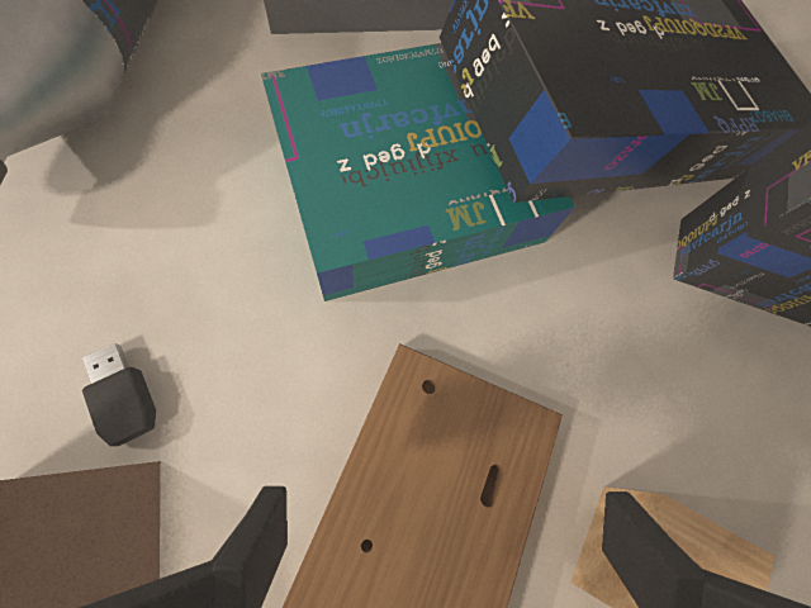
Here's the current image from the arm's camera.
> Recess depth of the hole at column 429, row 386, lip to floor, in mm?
approximately 5 mm
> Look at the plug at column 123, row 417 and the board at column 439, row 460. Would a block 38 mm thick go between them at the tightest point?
yes
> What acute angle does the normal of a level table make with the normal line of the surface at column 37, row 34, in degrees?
approximately 61°
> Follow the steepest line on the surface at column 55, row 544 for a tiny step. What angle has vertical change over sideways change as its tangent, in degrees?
approximately 48°
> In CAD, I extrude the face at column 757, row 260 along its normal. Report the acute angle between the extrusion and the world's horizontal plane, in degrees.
approximately 0°
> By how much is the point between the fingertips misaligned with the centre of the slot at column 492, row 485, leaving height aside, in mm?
approximately 26 mm
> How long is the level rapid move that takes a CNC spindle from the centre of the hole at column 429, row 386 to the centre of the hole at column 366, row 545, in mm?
approximately 58 mm
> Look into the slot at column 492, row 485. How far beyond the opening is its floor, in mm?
approximately 8 mm
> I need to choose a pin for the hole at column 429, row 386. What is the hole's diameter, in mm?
approximately 6 mm
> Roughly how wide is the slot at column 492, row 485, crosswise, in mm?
approximately 6 mm
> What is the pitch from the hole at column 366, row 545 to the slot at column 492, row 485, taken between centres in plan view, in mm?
approximately 48 mm
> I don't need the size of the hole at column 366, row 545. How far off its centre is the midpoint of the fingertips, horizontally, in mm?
approximately 24 mm
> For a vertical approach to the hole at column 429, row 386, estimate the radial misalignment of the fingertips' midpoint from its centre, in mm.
approximately 40 mm
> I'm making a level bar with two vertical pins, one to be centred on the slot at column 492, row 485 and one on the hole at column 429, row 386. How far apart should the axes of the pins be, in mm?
approximately 41 mm
